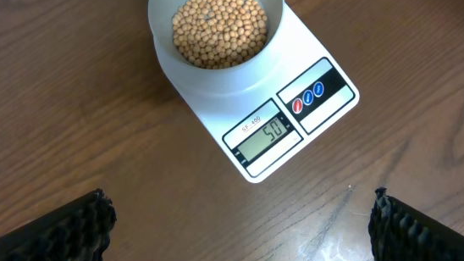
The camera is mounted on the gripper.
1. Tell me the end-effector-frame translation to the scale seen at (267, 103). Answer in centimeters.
2.5 cm right, 4.5 cm down and 19.2 cm forward.
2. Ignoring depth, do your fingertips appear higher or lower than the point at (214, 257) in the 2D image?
Higher.
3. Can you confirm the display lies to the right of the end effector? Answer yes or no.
Yes.
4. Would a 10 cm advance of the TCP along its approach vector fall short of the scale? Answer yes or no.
Yes.
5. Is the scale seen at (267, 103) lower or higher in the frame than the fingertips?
Higher.
